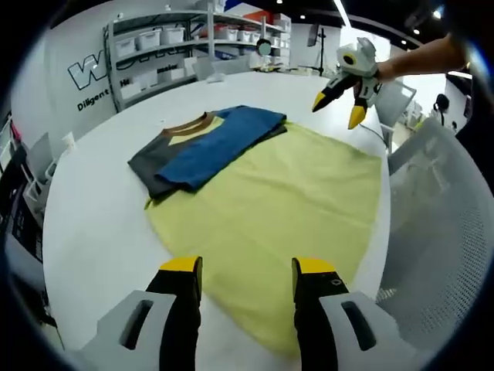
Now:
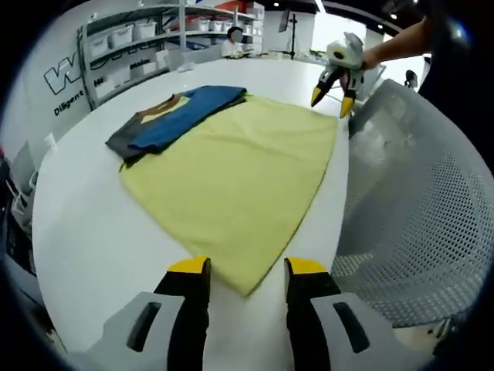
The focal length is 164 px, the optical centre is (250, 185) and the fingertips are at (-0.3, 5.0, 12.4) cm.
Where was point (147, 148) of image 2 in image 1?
[179, 184]
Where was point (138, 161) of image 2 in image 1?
[167, 199]
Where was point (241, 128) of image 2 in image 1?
[284, 168]
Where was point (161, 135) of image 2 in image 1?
[194, 168]
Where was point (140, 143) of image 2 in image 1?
[169, 174]
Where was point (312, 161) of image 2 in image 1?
[358, 219]
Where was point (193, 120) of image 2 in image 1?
[231, 153]
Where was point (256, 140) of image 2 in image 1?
[301, 185]
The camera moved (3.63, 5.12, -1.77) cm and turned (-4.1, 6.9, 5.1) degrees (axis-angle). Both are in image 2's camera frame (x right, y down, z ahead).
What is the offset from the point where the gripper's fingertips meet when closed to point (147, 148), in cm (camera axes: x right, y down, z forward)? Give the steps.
In image 1: (179, 184)
Lens distortion: too large to triangulate
Depth by eye ≈ 22.0 cm
Right of the camera ≈ -16.3 cm
Down from the camera ≈ -5.9 cm
From the fingertips = (right, down, depth) - fingertips = (-16.3, -5.9, 22.0) - (-0.3, 5.0, 12.4) = (-16.0, -10.9, 9.6) cm
Between the fingers? no
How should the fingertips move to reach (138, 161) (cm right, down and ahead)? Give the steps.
In image 1: (167, 199)
Lens distortion: too large to triangulate
Depth by eye ≈ 20.9 cm
Right of the camera ≈ -17.2 cm
Down from the camera ≈ -3.6 cm
From the fingertips = (right, down, depth) - fingertips = (-17.2, -3.6, 20.9) - (-0.3, 5.0, 12.4) = (-16.9, -8.6, 8.5) cm
Between the fingers? no
